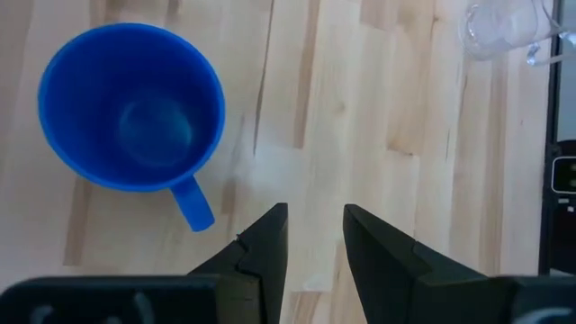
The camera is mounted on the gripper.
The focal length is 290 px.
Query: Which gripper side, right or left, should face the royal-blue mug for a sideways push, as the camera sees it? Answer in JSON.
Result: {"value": "left"}
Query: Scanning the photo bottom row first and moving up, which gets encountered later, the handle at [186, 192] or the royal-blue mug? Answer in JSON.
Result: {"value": "the royal-blue mug"}
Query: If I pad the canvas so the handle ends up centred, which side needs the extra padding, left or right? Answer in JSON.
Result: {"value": "left"}
